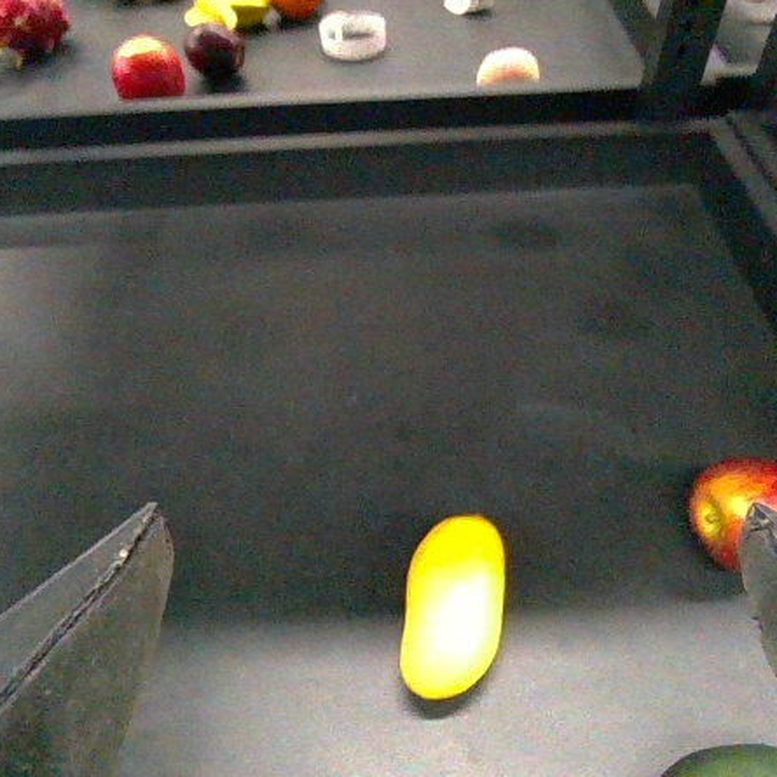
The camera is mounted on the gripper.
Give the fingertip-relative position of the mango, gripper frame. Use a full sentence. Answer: Relative to the gripper's fingertips, the mango is positioned 1.4 in to the right, 10.7 in down and 8.6 in forward.
